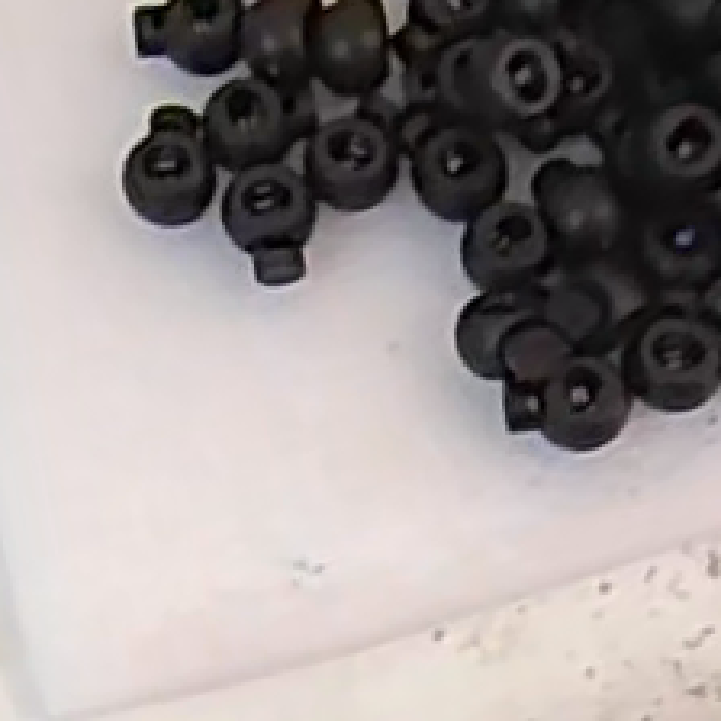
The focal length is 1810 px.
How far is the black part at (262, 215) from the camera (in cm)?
34.2
